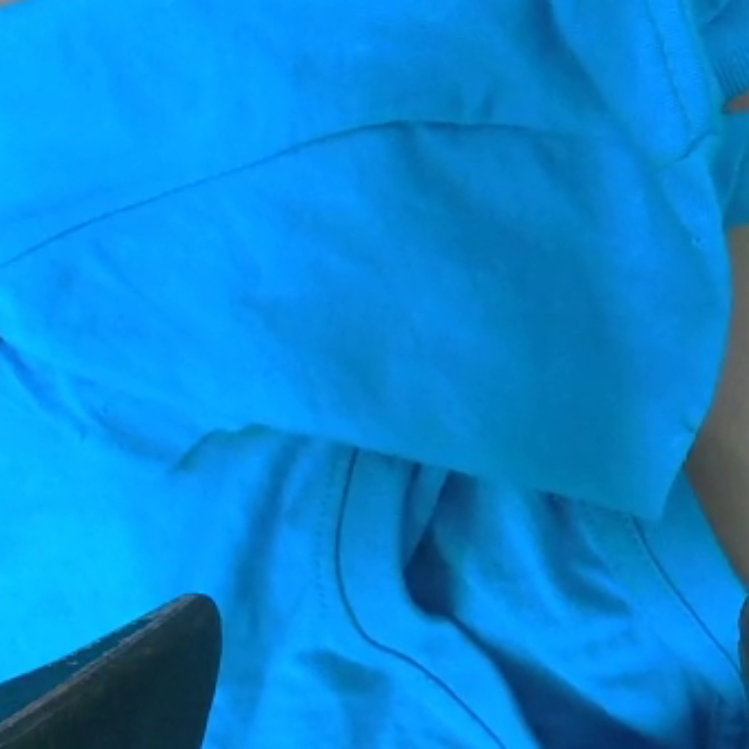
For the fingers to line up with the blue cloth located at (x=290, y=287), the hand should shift 3.7 centimetres left.
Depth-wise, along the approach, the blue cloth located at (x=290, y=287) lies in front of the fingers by 6.1 centimetres.
